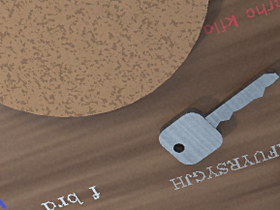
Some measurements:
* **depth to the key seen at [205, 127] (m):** 0.181
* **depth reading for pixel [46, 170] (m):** 0.199
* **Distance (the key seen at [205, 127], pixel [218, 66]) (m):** 0.022
